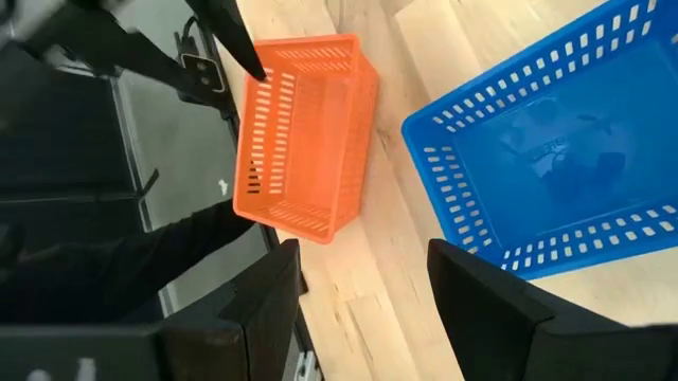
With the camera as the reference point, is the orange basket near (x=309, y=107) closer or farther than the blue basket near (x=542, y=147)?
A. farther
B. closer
A
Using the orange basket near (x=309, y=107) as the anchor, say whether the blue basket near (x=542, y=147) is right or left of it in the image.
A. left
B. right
B
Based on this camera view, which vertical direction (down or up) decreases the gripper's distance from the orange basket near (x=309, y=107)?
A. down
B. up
B
